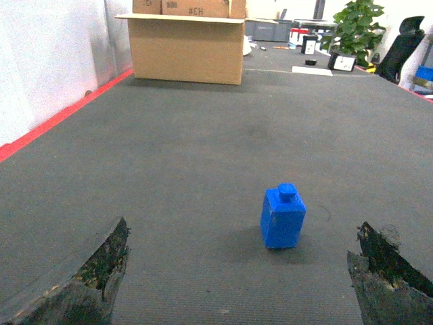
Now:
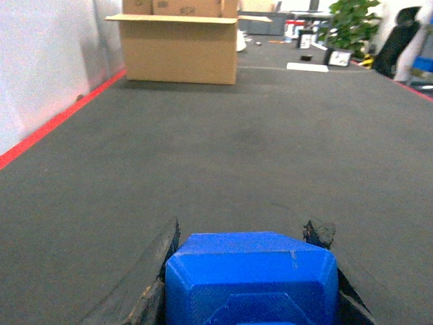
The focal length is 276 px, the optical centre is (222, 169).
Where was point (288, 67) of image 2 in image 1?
[293, 70]
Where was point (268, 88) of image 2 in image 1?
[274, 89]
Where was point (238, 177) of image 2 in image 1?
[244, 167]
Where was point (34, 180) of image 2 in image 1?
[42, 166]
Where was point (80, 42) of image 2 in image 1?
[90, 40]
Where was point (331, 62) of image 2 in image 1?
[335, 67]
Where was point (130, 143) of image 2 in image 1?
[138, 134]
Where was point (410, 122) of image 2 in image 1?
[414, 122]
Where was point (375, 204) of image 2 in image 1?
[381, 196]
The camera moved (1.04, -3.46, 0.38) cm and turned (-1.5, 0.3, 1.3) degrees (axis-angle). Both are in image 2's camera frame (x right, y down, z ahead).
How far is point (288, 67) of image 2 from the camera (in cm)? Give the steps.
In image 1: (293, 70)
Lens distortion: small
Corrected for the turn = (293, 70) rotated by (1.5, -0.3, -1.3) degrees = (290, 60)
Shift in y = 60 - 67 = -7 px, too small to triangulate
Estimated depth ≈ 149.0 cm
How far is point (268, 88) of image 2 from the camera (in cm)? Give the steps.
In image 1: (274, 89)
Lens distortion: small
Corrected for the turn = (274, 89) rotated by (1.5, -0.3, -1.3) degrees = (271, 80)
Shift in y = 80 - 88 = -8 px, too small to triangulate
Estimated depth ≈ 113.5 cm
